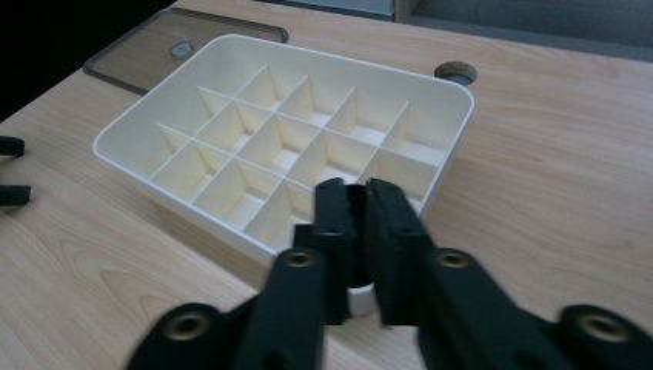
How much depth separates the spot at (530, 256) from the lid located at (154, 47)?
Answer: 28.9 centimeters
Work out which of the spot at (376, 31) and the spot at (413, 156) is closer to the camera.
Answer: The spot at (413, 156)
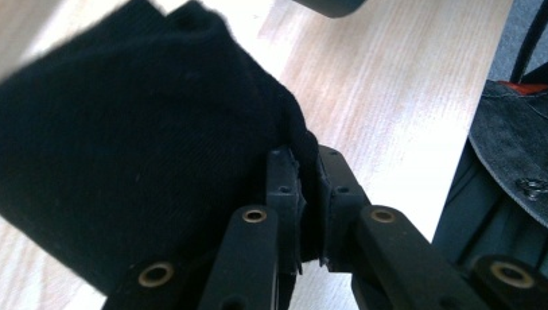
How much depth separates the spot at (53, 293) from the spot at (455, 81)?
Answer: 3.0 centimeters
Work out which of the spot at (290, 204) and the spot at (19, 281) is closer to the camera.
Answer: The spot at (290, 204)
